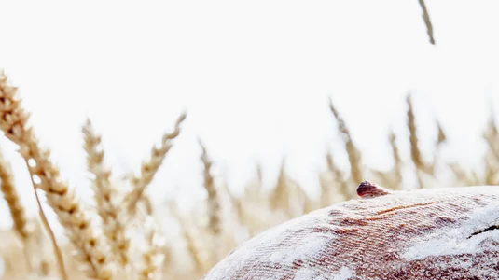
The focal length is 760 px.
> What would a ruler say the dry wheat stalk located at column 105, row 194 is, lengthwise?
Around 8.5 centimeters, longest side.
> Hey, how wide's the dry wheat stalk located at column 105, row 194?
Just about 1.3 centimeters.
